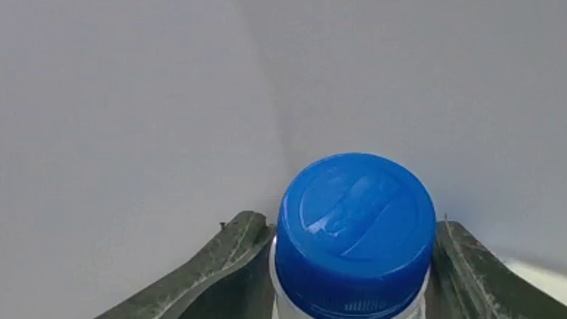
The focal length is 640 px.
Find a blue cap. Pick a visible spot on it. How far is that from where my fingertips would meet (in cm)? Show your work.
Where the fingertips would meet: at (349, 229), depth ≈ 14.9 cm
Blue cap: at (355, 224), depth ≈ 11.3 cm
Ahead = object depth - fingertip depth = 11.3 - 14.9 = -3.6 cm
Right of the fingertips ≈ 0.2 cm
Down from the fingertips ≈ -0.5 cm
Straight-line distance = √(ahead² + right² + down²) = √((-3.6)² + 0.2² + (-0.5)²) = 3.6 cm
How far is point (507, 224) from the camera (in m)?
0.840
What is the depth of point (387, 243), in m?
0.111
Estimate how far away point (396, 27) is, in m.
0.773
